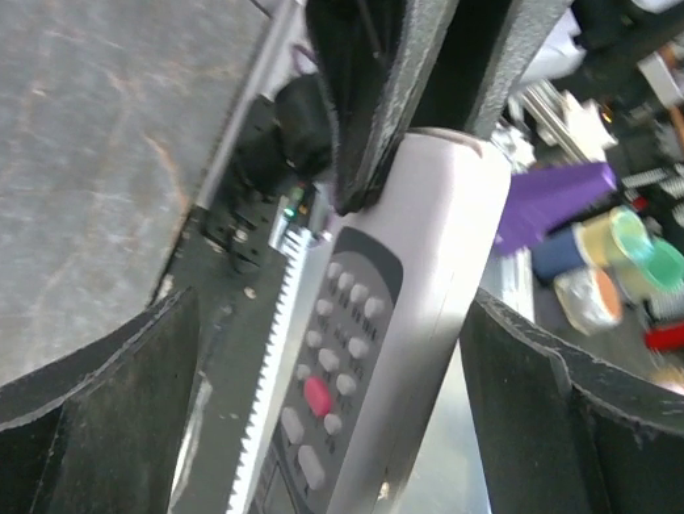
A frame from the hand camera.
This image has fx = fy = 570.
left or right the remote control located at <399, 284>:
Right
